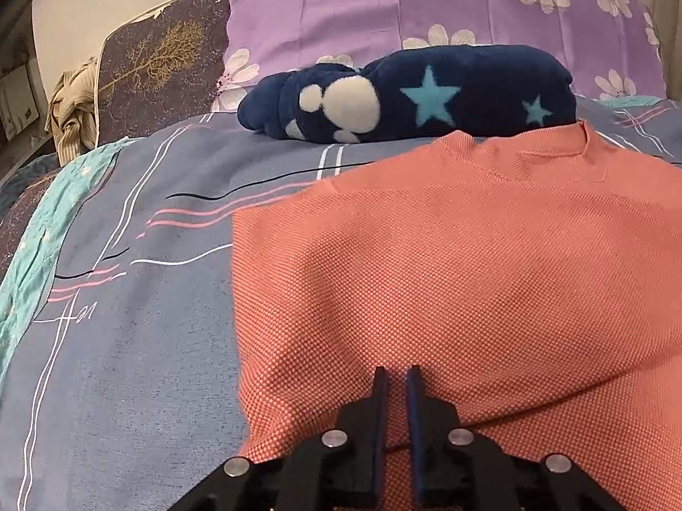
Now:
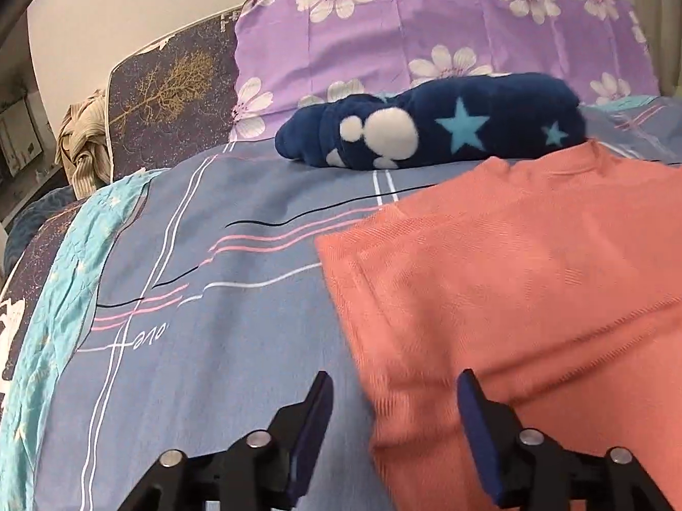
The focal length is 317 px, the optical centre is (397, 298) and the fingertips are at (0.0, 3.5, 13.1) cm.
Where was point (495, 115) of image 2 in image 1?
[468, 86]
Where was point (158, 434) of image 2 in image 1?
[78, 411]
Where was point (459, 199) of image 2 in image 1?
[404, 175]
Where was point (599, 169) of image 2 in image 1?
[586, 154]
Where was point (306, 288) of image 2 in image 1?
[218, 268]
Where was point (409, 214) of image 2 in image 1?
[340, 190]
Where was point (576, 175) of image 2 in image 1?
[556, 158]
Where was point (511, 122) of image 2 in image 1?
[486, 94]
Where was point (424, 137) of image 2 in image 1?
[387, 108]
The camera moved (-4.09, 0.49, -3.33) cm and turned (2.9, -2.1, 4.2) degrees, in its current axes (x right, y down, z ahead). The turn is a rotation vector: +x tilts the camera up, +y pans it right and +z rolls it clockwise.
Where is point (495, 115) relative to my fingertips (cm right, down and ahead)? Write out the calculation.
Match in image 1: (468, 86)
Lens distortion: too large to triangulate
Depth ≈ 26.1 cm
Right of the camera ≈ 9.6 cm
Down from the camera ≈ -17.9 cm
Offset = (right, down, depth) − fingertips = (9.6, -17.9, 26.1) − (0.0, 3.5, 13.1) = (9.6, -21.4, 13.0) cm
Between the fingers? no
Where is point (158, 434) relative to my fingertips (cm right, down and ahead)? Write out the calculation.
Match in image 1: (78, 411)
Lens distortion: too large to triangulate
Depth ≈ 14.6 cm
Right of the camera ≈ -15.5 cm
Down from the camera ≈ 8.9 cm
Offset = (right, down, depth) − fingertips = (-15.5, 8.9, 14.6) − (0.0, 3.5, 13.1) = (-15.5, 5.4, 1.5) cm
Between the fingers? no
